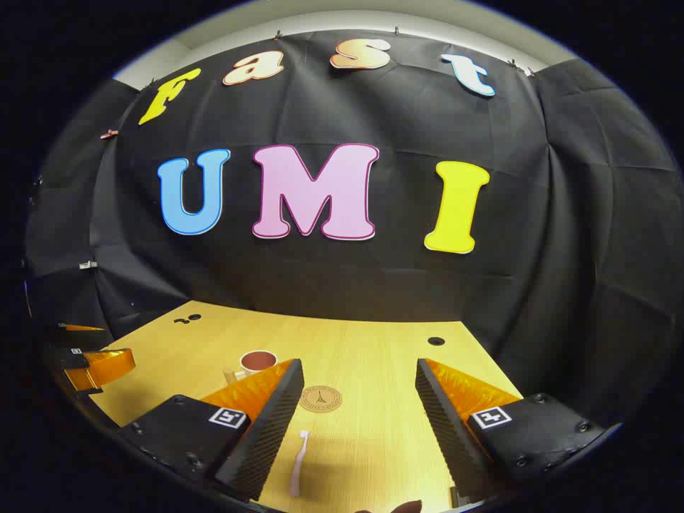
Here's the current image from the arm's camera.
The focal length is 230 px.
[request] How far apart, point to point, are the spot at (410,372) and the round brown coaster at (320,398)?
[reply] 0.21 m
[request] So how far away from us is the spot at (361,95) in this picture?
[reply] 0.49 m
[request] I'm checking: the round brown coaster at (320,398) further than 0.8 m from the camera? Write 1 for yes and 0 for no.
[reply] 0
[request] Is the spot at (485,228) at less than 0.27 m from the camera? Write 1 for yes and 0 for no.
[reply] 0
